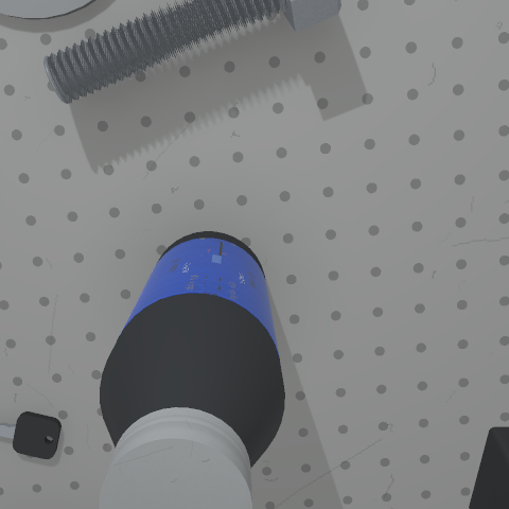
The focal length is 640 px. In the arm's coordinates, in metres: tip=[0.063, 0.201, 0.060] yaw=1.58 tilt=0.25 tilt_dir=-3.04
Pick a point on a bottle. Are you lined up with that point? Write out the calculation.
Bottle: at (193, 382)
Where the gripper would land: (216, 458)
Error right in the picture ≈ -0.006 m
Error up in the picture ≈ 0.012 m
Picture right, in the arm's axes = (cos(yaw), sin(yaw)) = (cos(1.58), sin(1.58)) = (-0.009, 1.000)
Picture up, in the arm's axes = (-sin(yaw), cos(yaw)) = (-1.000, -0.009)
Move = error right · picture right + error up · picture up = -0.006 · (-0.009, 1.000) + 0.012 · (-1.000, -0.009) = (-0.012, -0.006) m
New position = tip + move = (0.063, 0.201) + (-0.012, -0.006) = (0.051, 0.195) m
Distance to move = √((-0.012)² + (-0.006)²) = 0.013 m
Lined up (within 0.02 m)? 0.013 < 0.02, so yes
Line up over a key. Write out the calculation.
Key: at (21, 433)
Where the gripper would land: (216, 458)
Error right in the picture ≈ -0.093 m
Error up in the picture ≈ -0.075 m (measured in the arm's xy plane; from this camera angle, the point appears above the landing spot)
Picture right, in the arm's axes = (cos(yaw), sin(yaw)) = (cos(1.58), sin(1.58)) = (-0.009, 1.000)
Picture up, in the arm's axes = (-sin(yaw), cos(yaw)) = (-1.000, -0.009)
Move = error right · picture right + error up · picture up = -0.093 · (-0.009, 1.000) + (-0.075) · (-1.000, -0.009) = (0.076, -0.092) m
New position = tip + move = (0.063, 0.201) + (0.076, -0.092) = (0.139, 0.109) m
Distance to move = √(0.076² + (-0.092)²) = 0.119 m
Lined up before the move (within 0.02 m)? 0.119 ≥ 0.02, so no
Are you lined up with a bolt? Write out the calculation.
Bolt: at (163, 38)
Where the gripper would land: (216, 458)
Error right in the picture ≈ -0.025 m
Error up in the picture ≈ 0.097 m
Picture right, in the arm's axes = (cos(yaw), sin(yaw)) = (cos(1.58), sin(1.58)) = (-0.009, 1.000)
Picture up, in the arm's axes = (-sin(yaw), cos(yaw)) = (-1.000, -0.009)
Move = error right · picture right + error up · picture up = -0.025 · (-0.009, 1.000) + 0.097 · (-1.000, -0.009) = (-0.097, -0.026) m
New position = tip + move = (0.063, 0.201) + (-0.097, -0.026) = (-0.034, 0.175) m
Distance to move = √((-0.097)² + (-0.026)²) = 0.100 m
Lined up (within 0.02 m)? 0.100 ≥ 0.02, so no
